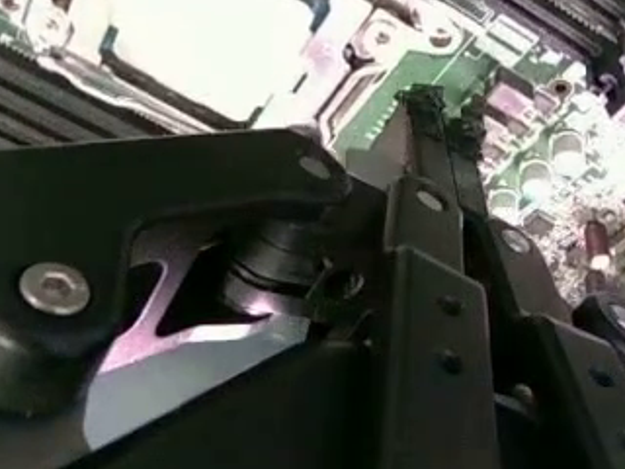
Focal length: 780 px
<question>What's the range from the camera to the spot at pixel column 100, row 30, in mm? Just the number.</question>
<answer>191</answer>
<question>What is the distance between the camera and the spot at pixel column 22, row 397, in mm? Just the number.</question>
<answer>73</answer>
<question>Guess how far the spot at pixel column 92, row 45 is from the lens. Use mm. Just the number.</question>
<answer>195</answer>
